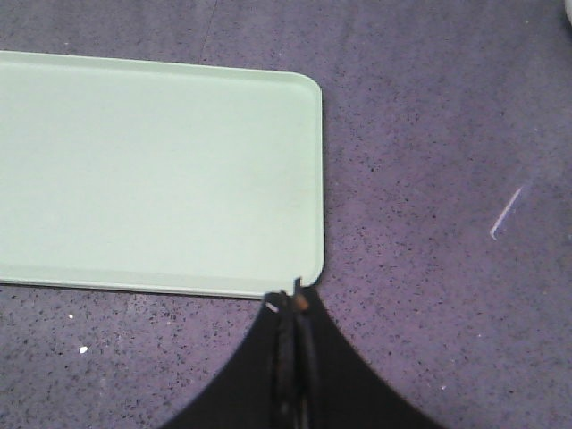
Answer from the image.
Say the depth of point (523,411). approximately 28.4 centimeters
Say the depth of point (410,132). approximately 43.7 centimeters
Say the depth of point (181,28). approximately 52.3 centimeters
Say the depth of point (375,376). approximately 7.4 centimeters
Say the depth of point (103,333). approximately 29.9 centimeters
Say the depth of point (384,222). approximately 36.9 centimeters
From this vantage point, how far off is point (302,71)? approximately 48.8 centimeters
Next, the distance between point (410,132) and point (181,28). approximately 29.4 centimeters
